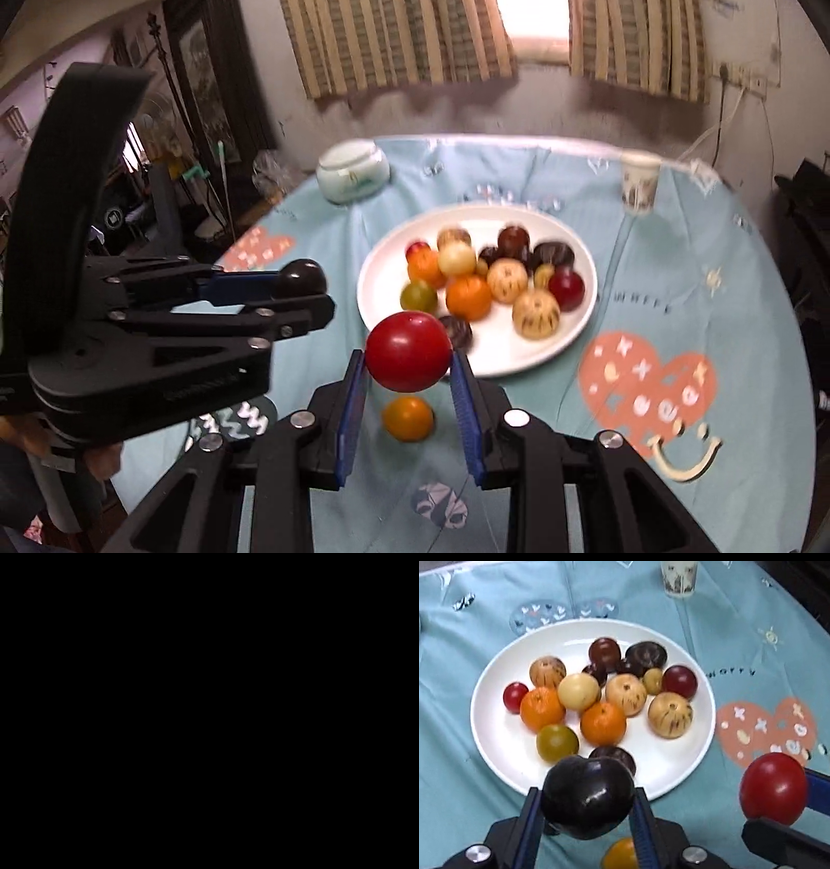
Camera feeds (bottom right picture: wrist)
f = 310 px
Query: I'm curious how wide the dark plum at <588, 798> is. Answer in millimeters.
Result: 33 millimeters.
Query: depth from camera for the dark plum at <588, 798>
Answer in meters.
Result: 0.103 meters.
